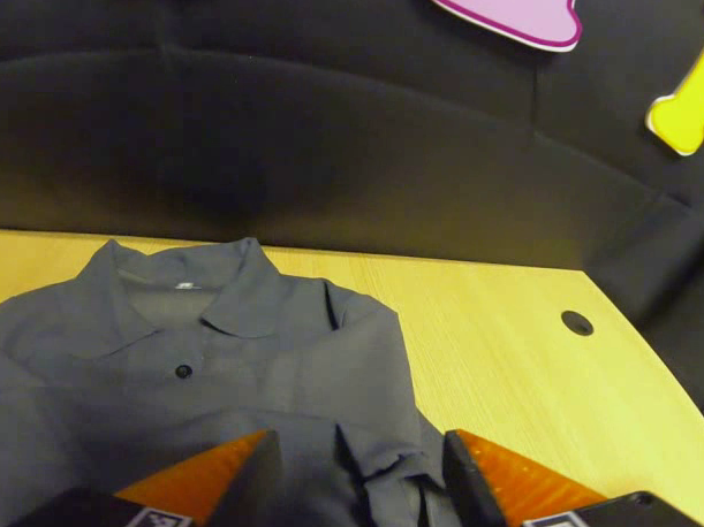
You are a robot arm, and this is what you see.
Prompt: Let me know the depth of the wooden table at pixel column 529, row 372. Give it in centimetres. Leave out the unit.
Response: 33.4

Prompt: Range to the grey shirt at pixel column 172, row 372, in centimetres? Leave out the unit.
Response: 26.5

Prompt: how far away is the spot at column 192, row 367 from the camera in this shot
Give it in centimetres. Leave out the unit.
Response: 27.4

Prompt: So how far is the spot at column 69, row 320 from the wooden table at pixel column 529, row 372, in centimetres? Leave out the unit.
Response: 45.8

Prompt: Which lies at a shorter distance from the camera: the spot at column 339, row 86 or the spot at column 141, row 273?
Response: spot at column 339, row 86

Prompt: Q: distance between the grey shirt at pixel column 172, row 372 and the spot at column 339, row 86, in centimetres? Leave out the unit.
Response: 29.5

